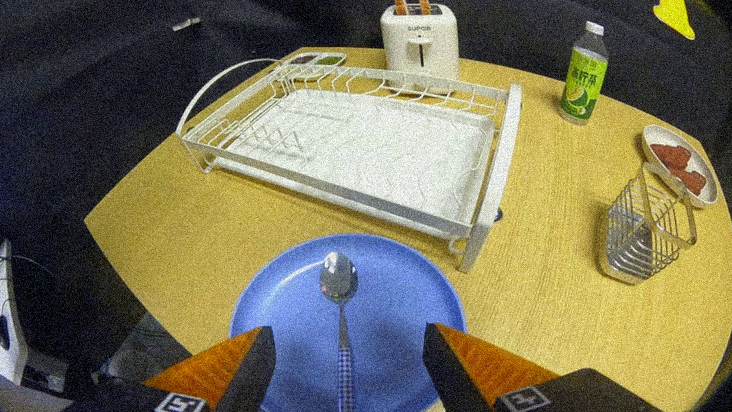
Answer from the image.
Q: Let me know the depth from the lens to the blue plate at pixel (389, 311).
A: 23.5 centimetres.
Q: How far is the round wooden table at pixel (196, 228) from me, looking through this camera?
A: 33.4 centimetres.
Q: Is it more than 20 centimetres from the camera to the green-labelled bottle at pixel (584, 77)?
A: Yes.
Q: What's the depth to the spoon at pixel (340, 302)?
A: 24.2 centimetres.
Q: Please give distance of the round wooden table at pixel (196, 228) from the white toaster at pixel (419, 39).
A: 42.6 centimetres.
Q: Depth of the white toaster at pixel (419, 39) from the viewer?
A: 36.9 centimetres.
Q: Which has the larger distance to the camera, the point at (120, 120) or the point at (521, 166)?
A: The point at (120, 120).
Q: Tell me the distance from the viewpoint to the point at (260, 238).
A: 31.1 centimetres.
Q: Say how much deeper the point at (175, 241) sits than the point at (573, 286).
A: 9.4 centimetres.
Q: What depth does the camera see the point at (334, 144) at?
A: 39.6 centimetres.
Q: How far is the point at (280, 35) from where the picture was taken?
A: 75.5 centimetres.
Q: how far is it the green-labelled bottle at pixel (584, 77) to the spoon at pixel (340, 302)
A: 48.1 centimetres.
